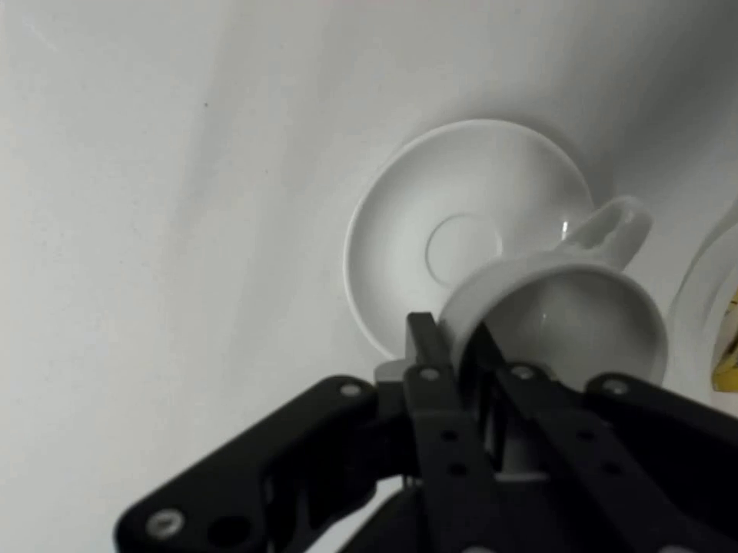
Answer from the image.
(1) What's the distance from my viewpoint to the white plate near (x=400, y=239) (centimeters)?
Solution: approx. 26.1 cm
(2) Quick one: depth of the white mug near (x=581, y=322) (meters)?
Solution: approx. 0.190 m
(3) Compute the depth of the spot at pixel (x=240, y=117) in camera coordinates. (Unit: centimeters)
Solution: approx. 23.3 cm
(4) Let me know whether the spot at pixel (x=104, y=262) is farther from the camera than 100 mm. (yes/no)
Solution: yes
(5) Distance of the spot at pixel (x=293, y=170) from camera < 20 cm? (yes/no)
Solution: no
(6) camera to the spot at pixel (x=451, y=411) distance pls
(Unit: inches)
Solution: approx. 4.3 in
